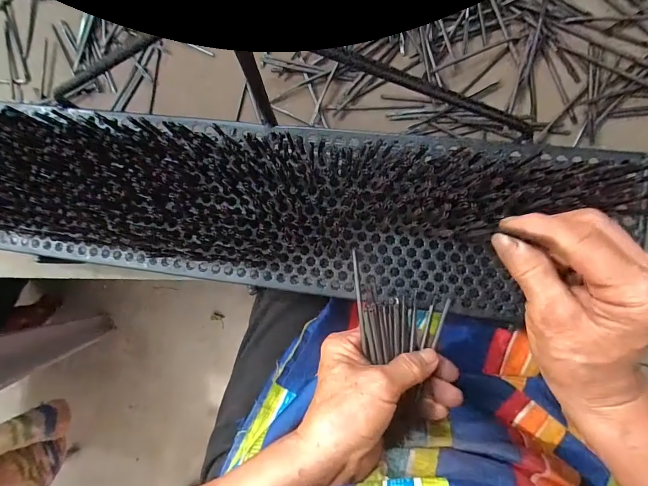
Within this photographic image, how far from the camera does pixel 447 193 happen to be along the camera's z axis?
1.035 ft

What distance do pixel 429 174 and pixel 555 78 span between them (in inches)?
8.18

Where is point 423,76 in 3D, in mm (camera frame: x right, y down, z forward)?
(104, -176, 398)

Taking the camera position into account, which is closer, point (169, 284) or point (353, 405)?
point (353, 405)

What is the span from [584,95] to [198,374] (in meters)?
1.006

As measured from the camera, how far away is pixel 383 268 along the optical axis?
0.314 meters

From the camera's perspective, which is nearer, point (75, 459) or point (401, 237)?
point (401, 237)

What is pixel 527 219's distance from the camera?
0.234 metres

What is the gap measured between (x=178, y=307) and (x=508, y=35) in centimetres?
89.8

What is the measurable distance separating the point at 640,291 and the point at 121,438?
119.5 cm

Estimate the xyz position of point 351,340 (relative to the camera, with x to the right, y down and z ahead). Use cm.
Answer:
(1.9, 7.4, 27.9)

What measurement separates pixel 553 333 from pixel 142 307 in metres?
0.967

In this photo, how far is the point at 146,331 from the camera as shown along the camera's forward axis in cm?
96.9

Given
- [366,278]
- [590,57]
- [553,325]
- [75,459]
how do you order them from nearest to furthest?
[553,325]
[366,278]
[590,57]
[75,459]

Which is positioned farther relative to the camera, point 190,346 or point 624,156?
point 190,346

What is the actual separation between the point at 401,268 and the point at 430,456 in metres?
0.139

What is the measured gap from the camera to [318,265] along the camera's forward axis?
315 mm

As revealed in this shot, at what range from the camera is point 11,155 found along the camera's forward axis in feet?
0.919

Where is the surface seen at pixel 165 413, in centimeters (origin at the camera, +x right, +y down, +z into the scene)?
(-45.7, 49.0, 99.9)

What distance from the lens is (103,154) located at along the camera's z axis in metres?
0.282

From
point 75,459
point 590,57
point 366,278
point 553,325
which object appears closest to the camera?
point 553,325

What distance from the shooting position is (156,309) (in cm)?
95.5

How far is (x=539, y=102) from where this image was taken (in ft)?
1.324
